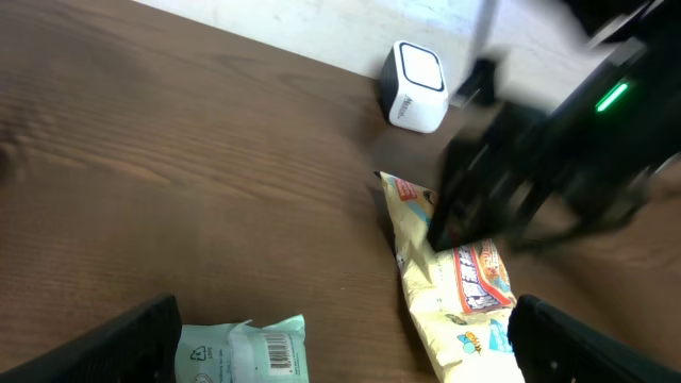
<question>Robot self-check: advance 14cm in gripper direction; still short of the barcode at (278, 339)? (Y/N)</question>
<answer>N</answer>
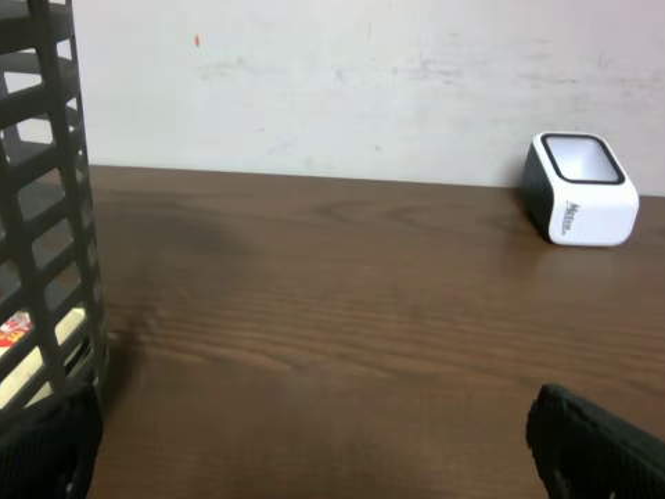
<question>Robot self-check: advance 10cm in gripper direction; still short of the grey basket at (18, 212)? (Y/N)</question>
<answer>N</answer>
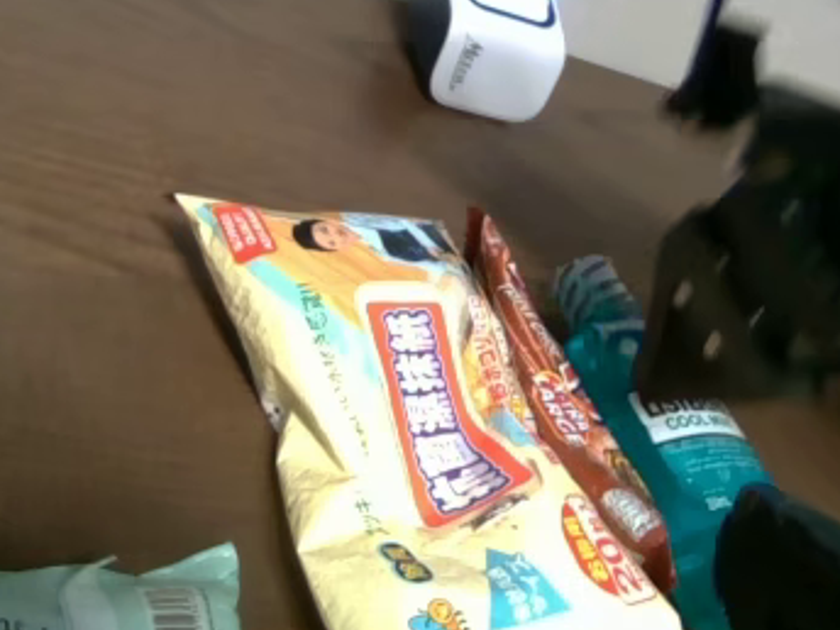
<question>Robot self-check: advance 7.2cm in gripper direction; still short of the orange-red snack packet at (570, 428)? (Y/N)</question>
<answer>Y</answer>
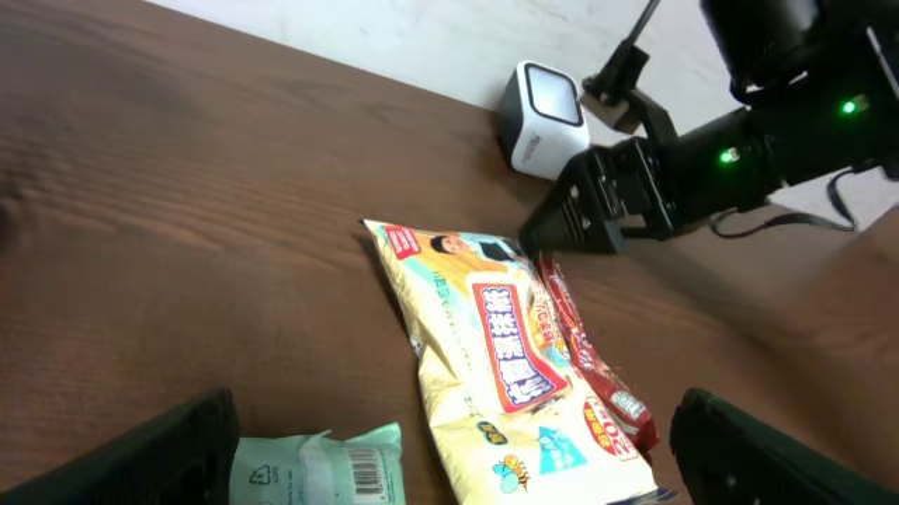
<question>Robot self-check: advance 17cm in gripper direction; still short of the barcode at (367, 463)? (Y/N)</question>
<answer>N</answer>
